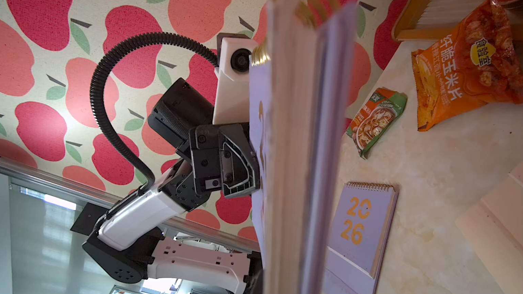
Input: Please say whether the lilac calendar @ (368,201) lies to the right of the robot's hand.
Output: yes
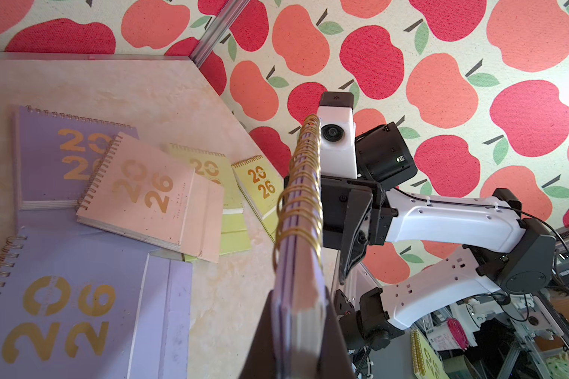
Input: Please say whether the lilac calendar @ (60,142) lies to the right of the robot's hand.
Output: no
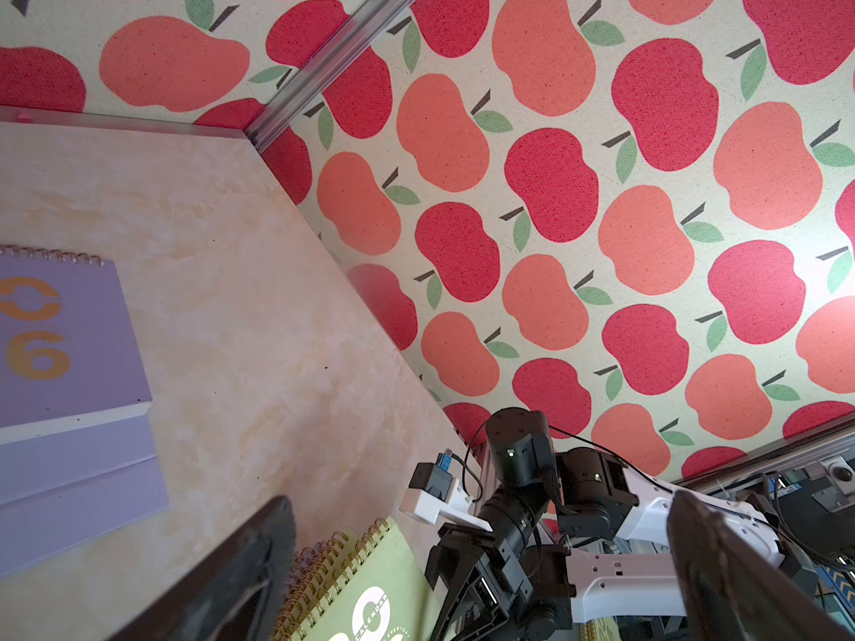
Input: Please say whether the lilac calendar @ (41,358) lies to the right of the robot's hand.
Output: no
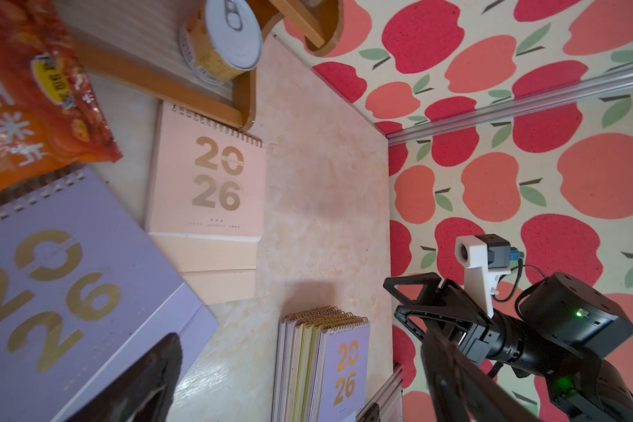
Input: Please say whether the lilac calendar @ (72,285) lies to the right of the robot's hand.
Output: no
